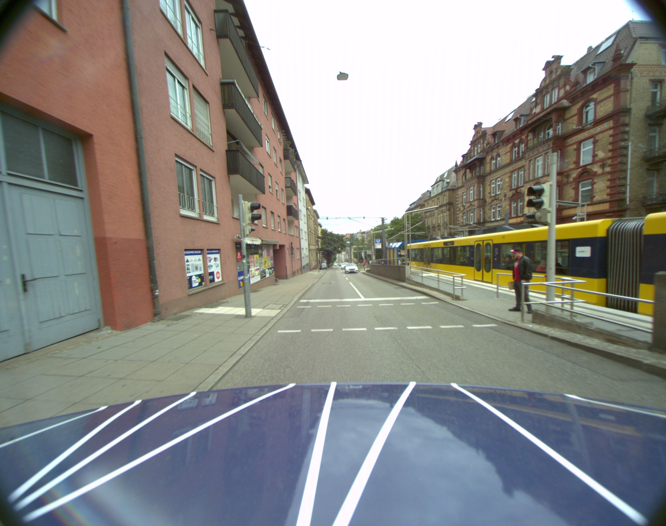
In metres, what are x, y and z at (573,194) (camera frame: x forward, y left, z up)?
(23.34, -23.86, 7.07)

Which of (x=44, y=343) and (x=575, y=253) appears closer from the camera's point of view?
(x=44, y=343)

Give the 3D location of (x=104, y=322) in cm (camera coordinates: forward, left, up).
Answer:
(459, 450, -112)

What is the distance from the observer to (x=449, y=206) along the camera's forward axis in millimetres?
48075

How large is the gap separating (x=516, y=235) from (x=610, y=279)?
343 centimetres

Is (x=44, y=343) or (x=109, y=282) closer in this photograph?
(x=44, y=343)

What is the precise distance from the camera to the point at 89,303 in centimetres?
448

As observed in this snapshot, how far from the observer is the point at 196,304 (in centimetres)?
739

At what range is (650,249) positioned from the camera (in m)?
5.54

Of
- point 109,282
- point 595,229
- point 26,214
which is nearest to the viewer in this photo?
point 26,214

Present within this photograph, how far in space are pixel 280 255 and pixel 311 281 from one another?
4.07 metres

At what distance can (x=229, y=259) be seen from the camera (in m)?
9.93

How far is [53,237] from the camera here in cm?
393

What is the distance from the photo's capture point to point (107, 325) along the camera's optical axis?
459 cm

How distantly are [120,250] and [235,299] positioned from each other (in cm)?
553

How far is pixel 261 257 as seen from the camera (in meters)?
14.3

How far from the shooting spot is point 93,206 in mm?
4400

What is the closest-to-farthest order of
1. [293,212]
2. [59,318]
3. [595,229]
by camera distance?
[59,318]
[595,229]
[293,212]

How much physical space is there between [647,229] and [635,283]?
1343mm

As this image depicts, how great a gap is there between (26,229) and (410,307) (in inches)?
357

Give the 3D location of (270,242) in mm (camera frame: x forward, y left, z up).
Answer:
(14972, 4111, 1502)

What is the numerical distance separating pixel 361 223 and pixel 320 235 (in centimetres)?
5865

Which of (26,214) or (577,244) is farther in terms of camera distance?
(577,244)
